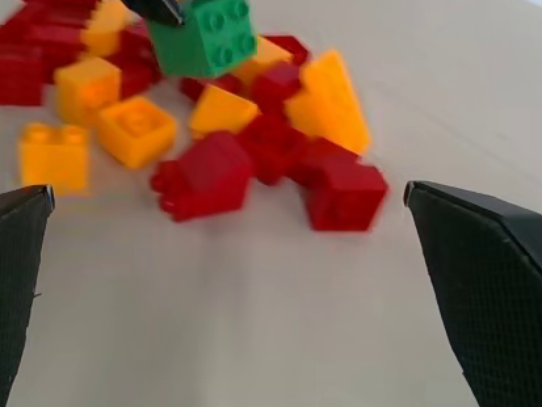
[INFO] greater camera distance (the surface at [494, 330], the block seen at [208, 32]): The block seen at [208, 32].
